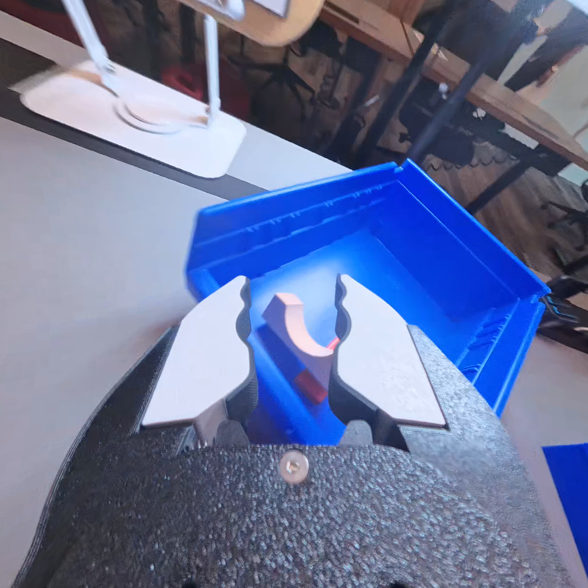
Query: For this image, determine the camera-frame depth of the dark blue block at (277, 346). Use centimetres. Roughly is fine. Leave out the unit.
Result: 23
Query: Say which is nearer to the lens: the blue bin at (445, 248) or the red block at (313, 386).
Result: red block
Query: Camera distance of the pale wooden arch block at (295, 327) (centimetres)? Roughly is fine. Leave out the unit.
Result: 20
